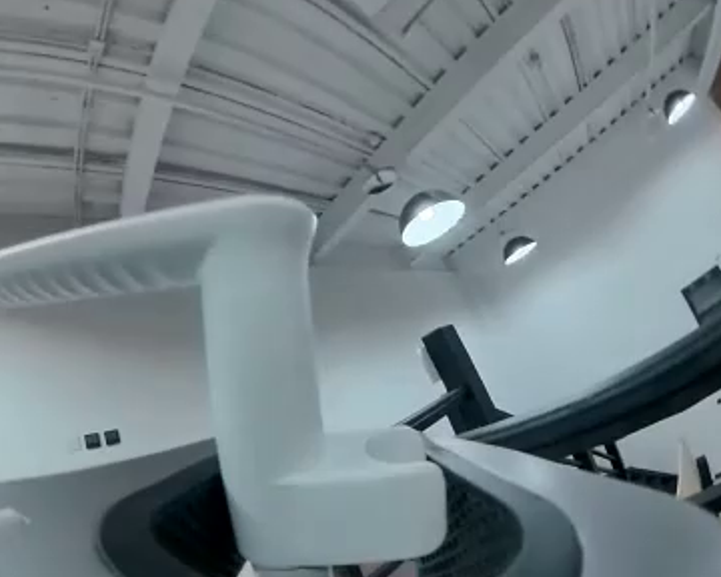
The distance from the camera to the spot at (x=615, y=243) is 13.4 ft.
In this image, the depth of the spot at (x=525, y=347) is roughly 16.6 ft.
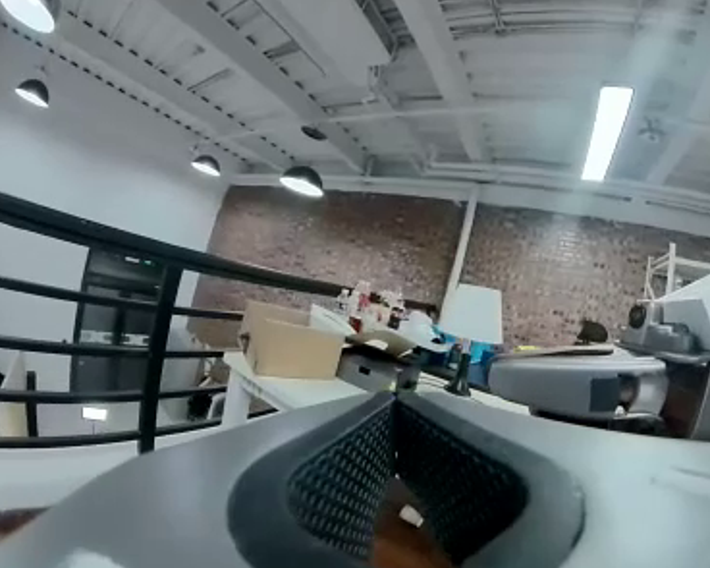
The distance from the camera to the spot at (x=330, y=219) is 15.5 ft.
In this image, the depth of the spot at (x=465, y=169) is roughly 10.1 ft.
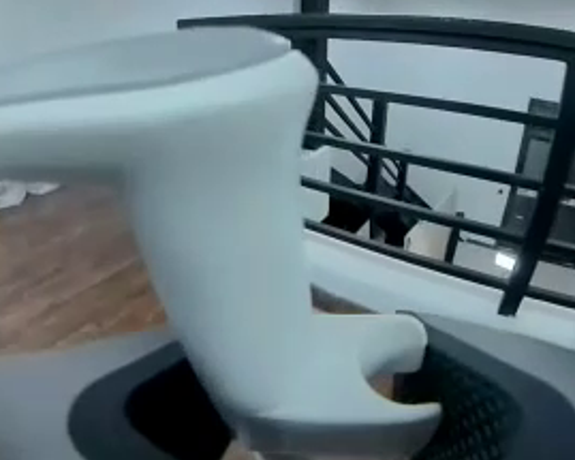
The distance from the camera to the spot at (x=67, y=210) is 5.7 ft.
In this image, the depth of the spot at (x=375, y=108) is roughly 11.2 ft.
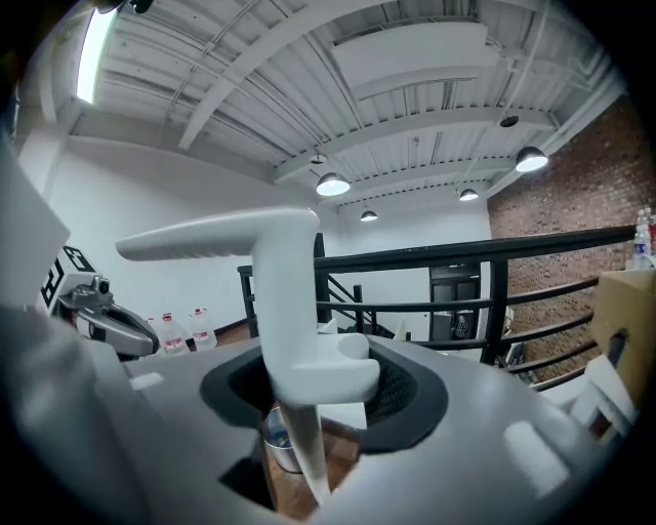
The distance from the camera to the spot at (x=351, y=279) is 20.2 ft.
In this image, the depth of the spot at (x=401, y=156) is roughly 9.5 ft.
